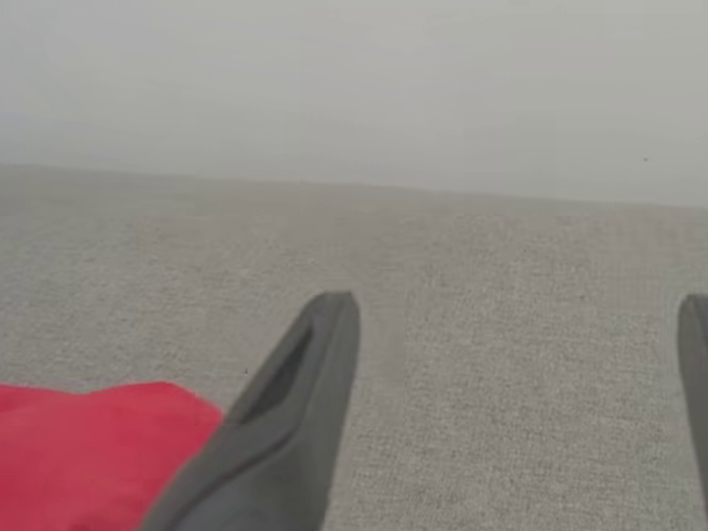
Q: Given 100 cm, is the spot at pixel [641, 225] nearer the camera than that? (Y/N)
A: Y
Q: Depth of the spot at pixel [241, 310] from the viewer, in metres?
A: 0.385 m
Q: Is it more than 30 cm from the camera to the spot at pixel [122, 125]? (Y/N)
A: Y
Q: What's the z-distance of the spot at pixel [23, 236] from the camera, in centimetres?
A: 47.4 cm
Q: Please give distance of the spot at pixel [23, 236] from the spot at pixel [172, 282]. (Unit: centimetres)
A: 11.1 cm
